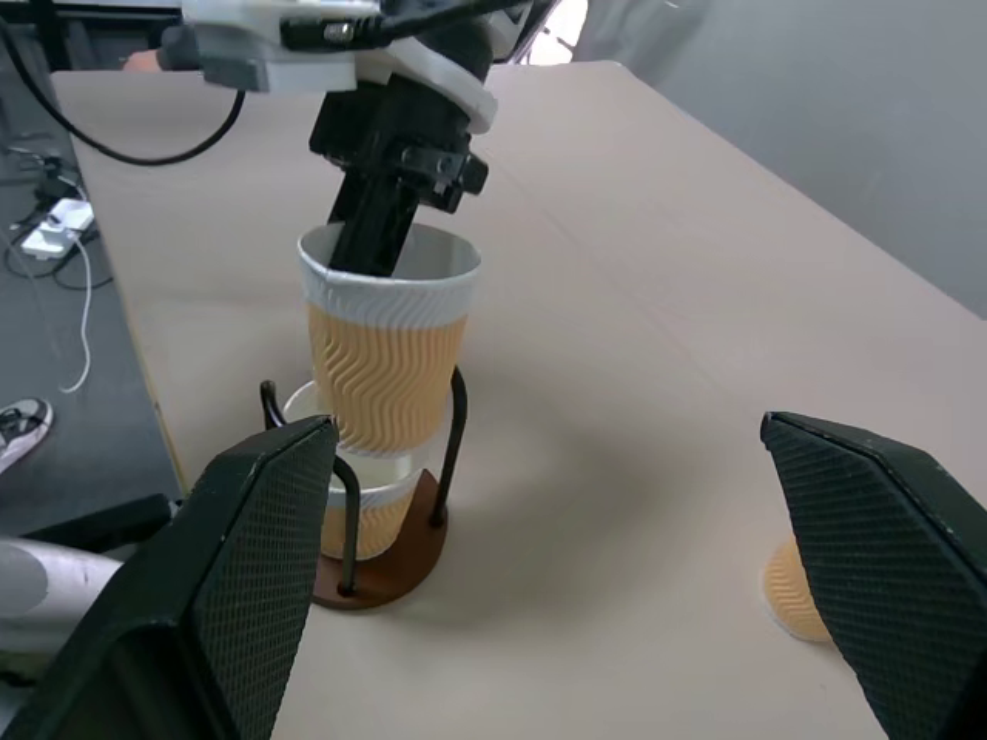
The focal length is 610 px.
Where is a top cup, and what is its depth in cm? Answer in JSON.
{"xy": [386, 335], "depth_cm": 22.5}
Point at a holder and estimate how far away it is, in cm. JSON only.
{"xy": [389, 577], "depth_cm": 32.4}
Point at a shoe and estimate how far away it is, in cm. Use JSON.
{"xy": [25, 423], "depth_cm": 110.3}
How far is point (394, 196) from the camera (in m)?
0.235
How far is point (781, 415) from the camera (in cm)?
10.0
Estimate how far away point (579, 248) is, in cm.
57.4
